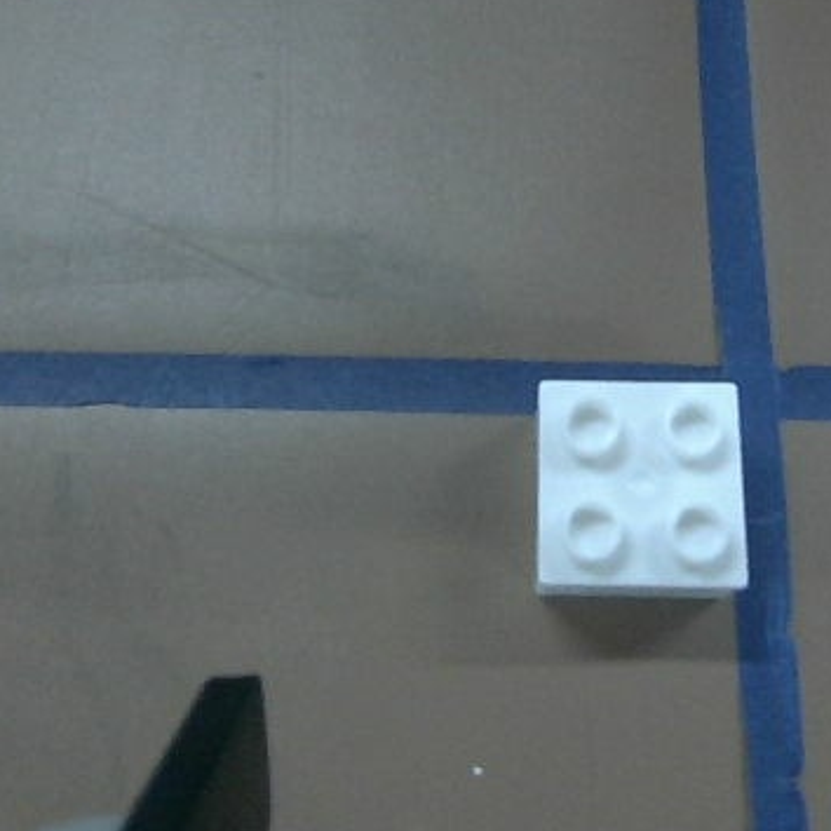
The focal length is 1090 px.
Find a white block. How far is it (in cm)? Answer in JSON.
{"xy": [637, 480], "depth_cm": 16.8}
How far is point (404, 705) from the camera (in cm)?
17.6
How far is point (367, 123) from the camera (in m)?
0.212
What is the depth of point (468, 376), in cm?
19.5
